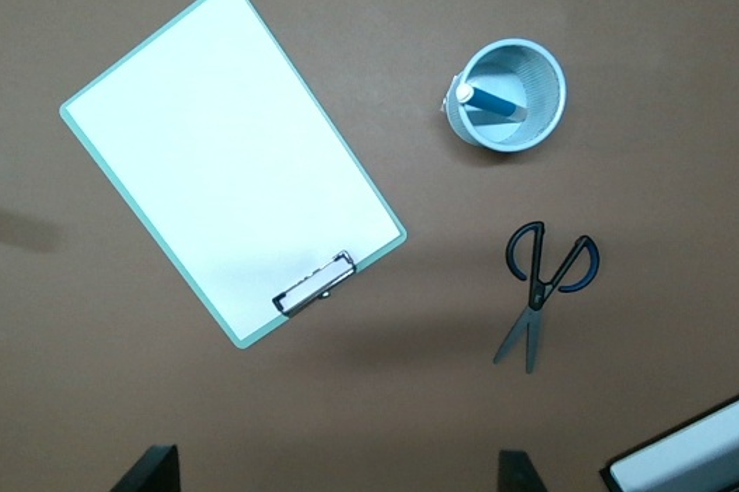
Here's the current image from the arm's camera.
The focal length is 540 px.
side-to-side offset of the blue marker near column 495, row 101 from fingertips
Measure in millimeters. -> Roughly 115 millimeters to the right for the blue marker near column 495, row 101.
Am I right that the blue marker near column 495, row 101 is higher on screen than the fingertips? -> Yes.
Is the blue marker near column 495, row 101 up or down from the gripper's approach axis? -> To aim directly at the blue marker near column 495, row 101, the end effector must shift, in its own frame, up.
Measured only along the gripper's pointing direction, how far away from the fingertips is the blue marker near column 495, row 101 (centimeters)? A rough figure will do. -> About 33 centimeters along the axis.
